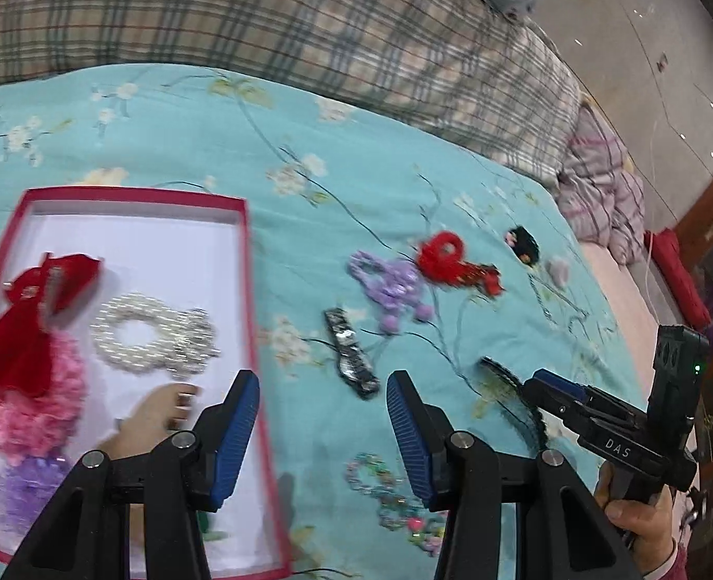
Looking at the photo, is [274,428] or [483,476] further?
[274,428]

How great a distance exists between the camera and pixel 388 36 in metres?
0.368

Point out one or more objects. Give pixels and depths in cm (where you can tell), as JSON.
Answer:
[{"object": "colourful bead bracelet", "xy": [390, 496]}, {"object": "red bow", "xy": [31, 314]}, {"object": "pink scrunchie", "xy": [36, 407]}, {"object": "pearl bracelet", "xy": [151, 329]}, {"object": "red-rimmed white box", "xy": [247, 267], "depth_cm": 22.5}]

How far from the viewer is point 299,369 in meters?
0.237

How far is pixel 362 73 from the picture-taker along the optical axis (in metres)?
0.393

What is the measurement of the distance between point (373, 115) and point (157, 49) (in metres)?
0.324

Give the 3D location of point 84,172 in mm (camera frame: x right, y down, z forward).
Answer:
(-249, -113, 203)

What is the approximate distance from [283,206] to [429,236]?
173 mm

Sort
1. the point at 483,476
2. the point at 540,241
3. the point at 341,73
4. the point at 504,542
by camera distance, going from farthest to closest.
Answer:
the point at 540,241 > the point at 341,73 > the point at 504,542 > the point at 483,476

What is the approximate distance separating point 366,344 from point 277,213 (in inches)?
5.98

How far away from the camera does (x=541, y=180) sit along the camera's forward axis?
665 mm

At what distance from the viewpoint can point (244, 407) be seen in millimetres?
94

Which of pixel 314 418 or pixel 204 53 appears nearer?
pixel 314 418

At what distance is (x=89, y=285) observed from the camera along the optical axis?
0.176m

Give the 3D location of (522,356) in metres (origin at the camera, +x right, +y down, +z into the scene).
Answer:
(0.195, 0.076, 0.331)

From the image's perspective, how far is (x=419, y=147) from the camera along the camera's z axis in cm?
45.6

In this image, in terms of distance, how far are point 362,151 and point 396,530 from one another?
1.339ft

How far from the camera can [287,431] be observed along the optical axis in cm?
20.5
